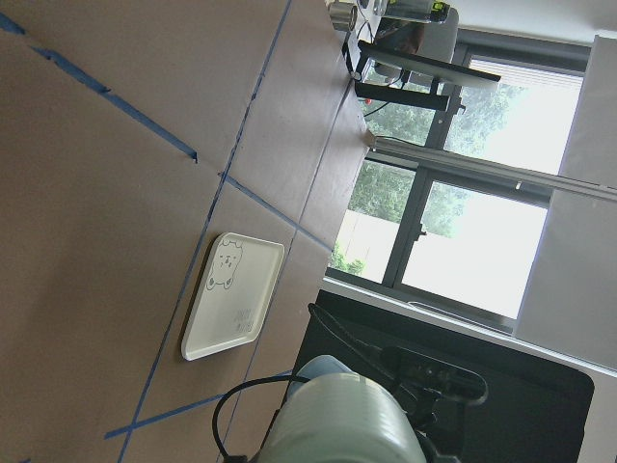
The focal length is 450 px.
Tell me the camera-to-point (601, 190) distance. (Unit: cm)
130.3 cm
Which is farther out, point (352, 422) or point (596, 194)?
point (596, 194)
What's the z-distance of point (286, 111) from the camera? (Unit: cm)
83.9 cm
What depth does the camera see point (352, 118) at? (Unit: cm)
124.9 cm
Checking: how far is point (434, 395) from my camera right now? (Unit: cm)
37.4 cm
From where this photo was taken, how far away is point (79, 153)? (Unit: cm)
43.5 cm
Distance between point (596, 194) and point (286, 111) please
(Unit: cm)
100.6 cm
